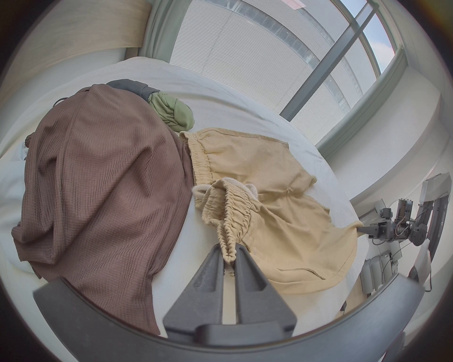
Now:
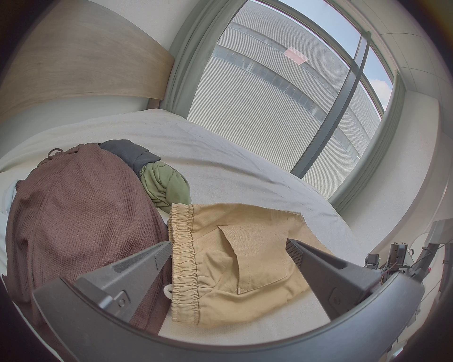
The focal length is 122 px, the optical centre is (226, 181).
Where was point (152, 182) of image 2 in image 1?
[160, 106]
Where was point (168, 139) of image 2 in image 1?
[158, 80]
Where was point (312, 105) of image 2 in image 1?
[306, 52]
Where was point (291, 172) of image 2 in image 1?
[280, 114]
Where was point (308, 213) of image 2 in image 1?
[294, 147]
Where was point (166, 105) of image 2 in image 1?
[146, 52]
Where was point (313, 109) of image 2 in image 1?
[307, 57]
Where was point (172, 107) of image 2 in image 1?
[152, 53]
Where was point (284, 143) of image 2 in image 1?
[274, 85]
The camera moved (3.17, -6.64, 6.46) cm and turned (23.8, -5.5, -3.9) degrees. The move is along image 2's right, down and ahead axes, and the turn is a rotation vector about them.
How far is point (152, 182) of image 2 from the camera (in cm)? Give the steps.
In image 1: (160, 106)
Lens distortion: too large to triangulate
Estimated depth: about 21.1 cm
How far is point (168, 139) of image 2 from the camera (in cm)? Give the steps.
In image 1: (158, 80)
Lens distortion: too large to triangulate
Estimated depth: about 46.9 cm
